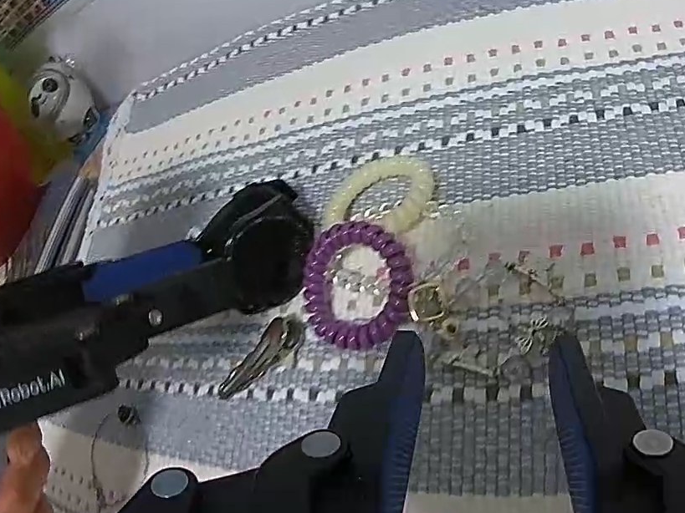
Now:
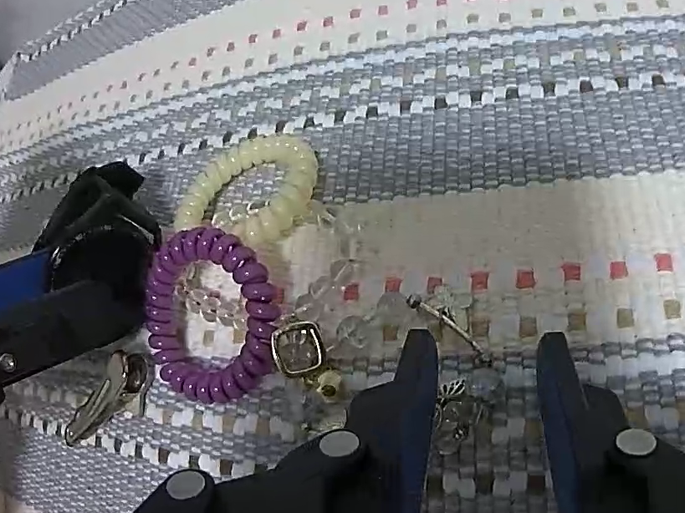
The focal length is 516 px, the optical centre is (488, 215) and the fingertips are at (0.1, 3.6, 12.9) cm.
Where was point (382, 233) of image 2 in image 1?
[484, 223]
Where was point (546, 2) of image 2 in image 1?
[595, 47]
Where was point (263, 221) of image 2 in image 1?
[397, 216]
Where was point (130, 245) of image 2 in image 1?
[289, 235]
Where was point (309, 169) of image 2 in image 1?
[427, 179]
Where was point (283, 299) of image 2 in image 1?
[414, 270]
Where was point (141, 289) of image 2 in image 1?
[293, 271]
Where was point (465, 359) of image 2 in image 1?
[546, 303]
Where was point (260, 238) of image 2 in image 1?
[396, 228]
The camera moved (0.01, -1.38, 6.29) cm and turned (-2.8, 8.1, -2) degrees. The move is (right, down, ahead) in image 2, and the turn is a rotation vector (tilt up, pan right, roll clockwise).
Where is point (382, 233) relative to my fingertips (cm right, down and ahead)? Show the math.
In image 1: (484, 223)
Lens distortion: small
With the camera's turn undone = (484, 223) rotated by (2.8, -8.1, 2) degrees = (411, 196)
Shift in y = 196 - 233 = -37 px
Pixels from centre = 196 - 215 = -19 px
Depth = (focal length * move down - pixels from centre * move ahead) / shift = (516 * (-1.38) - (-19) * 6.29) / (-37) = (-712.08 - (-119.51)) / (-37) = -592.57 / (-37) = 16.0 cm
Right of the camera = (x - centre x) * depth / focal length = (382 - 488) * 16.0 / 516 = -3.3 cm
Down from the camera = (y - centre y) * depth / focal length = (233 - 215) * 16.0 / 516 = 0.6 cm
Offset = (right, down, depth) - fingertips = (-3.3, 0.6, 16.0) - (0.1, 3.6, 12.9) = (-3.4, -3.0, 3.1) cm
Between the fingers? no
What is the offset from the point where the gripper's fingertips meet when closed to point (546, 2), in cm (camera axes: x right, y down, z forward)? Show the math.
In image 1: (595, 47)
Lens distortion: too large to triangulate
Depth by eye ~ 19.3 cm
Right of the camera ~ 2.3 cm
Down from the camera ~ -8.5 cm
Offset = (right, down, depth) - fingertips = (2.3, -8.5, 19.3) - (0.1, 3.6, 12.9) = (2.2, -12.1, 6.4) cm
Between the fingers? no
